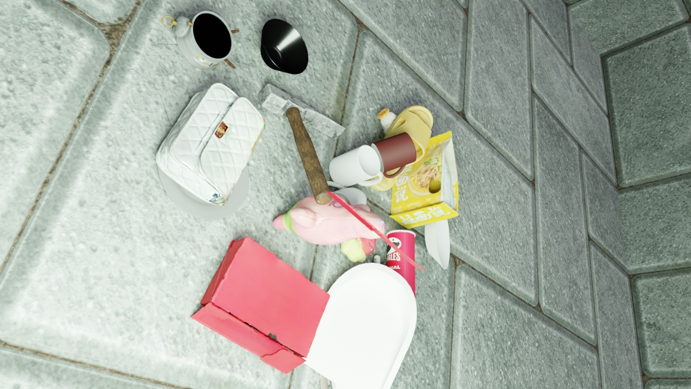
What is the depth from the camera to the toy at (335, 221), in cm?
92.0
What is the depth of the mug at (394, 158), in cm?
115.0
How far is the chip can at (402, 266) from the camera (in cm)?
114.9
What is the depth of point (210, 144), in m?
0.824
